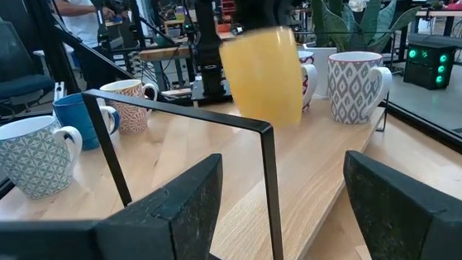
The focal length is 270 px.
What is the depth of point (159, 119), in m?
0.647
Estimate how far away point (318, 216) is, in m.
0.253
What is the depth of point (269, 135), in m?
0.144
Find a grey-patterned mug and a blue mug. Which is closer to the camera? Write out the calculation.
Grey-patterned mug: at (36, 161), depth ≈ 37.6 cm
Blue mug: at (69, 107), depth ≈ 49.8 cm
Depths: 37.6 < 49.8
Closer: grey-patterned mug
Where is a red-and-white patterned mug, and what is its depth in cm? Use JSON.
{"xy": [134, 115], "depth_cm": 57.6}
